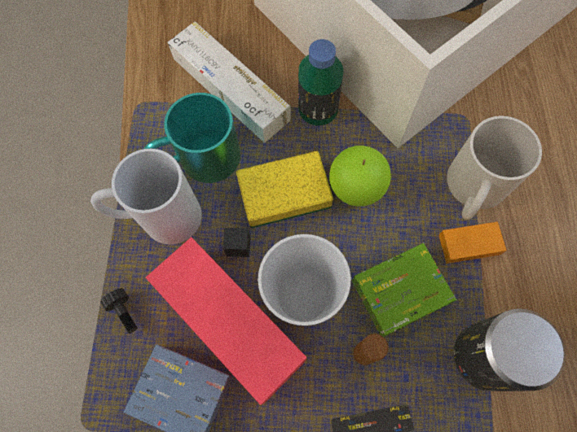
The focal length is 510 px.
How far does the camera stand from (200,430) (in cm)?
52.4

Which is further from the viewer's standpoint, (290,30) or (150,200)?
(290,30)

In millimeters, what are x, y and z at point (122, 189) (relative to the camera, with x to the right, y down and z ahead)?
(-177, -28, 547)

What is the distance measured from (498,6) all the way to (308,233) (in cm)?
32.1

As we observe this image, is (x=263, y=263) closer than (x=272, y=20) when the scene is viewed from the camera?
Yes

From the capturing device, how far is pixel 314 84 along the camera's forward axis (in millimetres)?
586

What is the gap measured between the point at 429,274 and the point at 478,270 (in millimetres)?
73

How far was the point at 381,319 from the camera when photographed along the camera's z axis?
557mm

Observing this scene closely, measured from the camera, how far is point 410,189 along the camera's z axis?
63.7 centimetres

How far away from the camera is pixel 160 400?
1.752 ft

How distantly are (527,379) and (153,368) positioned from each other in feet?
1.214

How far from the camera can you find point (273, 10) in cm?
69.8

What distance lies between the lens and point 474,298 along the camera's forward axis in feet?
1.937

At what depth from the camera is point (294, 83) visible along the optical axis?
69.1 cm

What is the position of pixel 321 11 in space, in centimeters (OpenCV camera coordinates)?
(3.9, -23.9, 59.4)

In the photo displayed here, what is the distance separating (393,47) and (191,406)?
42.6 cm
